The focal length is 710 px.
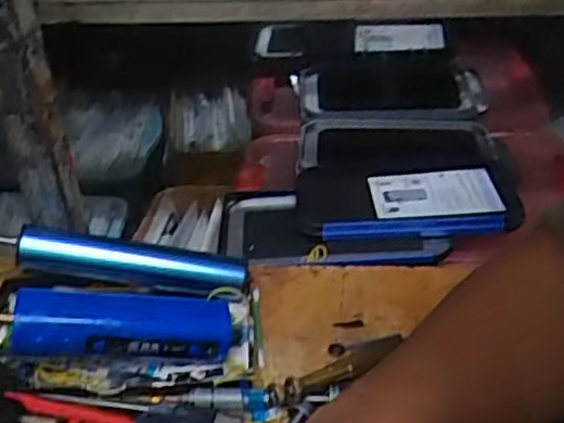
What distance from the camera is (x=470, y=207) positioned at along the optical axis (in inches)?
21.76

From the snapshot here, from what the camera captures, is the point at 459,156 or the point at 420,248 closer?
the point at 420,248

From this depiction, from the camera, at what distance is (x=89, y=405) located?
0.418 meters

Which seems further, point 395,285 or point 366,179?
point 366,179

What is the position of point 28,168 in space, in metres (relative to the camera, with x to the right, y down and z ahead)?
(-0.162, -0.027, 0.449)

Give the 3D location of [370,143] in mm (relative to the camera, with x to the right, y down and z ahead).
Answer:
(80, -62, 652)

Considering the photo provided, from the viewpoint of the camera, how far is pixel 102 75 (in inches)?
32.64

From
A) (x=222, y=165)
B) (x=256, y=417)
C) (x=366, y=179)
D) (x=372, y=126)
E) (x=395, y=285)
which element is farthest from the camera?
(x=222, y=165)

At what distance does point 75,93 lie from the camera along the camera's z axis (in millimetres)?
841

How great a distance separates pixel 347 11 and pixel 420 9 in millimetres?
40

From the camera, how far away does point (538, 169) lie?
0.624 m

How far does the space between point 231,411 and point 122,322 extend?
0.084m

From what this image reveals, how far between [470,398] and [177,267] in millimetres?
208

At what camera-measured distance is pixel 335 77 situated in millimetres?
718

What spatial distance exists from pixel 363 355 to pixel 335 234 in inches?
5.07

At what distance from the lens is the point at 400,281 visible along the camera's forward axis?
1.666 ft

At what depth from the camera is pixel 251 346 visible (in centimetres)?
45.0

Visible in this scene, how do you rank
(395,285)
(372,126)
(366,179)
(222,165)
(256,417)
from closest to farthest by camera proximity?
(256,417), (395,285), (366,179), (372,126), (222,165)

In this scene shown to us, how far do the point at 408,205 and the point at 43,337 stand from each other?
0.295 m

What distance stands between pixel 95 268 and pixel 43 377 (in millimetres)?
77

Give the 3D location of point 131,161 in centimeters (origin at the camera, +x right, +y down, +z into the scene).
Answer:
(-17.0, -5.7, 79.9)

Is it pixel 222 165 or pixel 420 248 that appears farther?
pixel 222 165

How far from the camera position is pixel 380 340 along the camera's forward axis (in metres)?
0.465
